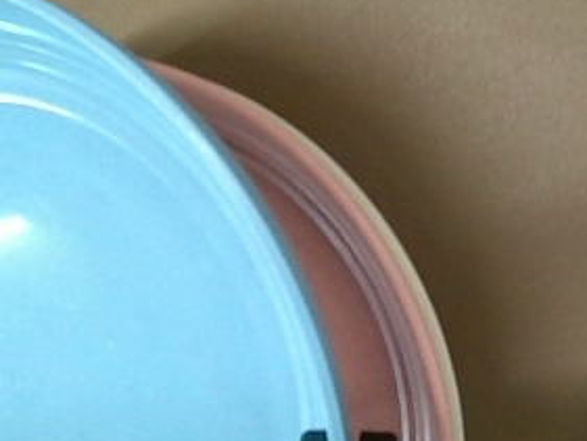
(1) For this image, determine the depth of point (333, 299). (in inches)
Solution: 8.1 inches.
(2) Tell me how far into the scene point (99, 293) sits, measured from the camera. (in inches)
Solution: 8.3 inches.
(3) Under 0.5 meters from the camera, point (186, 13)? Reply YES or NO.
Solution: YES.
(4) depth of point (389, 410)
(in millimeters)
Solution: 198 millimeters.
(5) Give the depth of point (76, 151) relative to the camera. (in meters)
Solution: 0.200 meters.
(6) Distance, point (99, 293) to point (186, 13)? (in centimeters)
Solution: 8.8 centimeters.
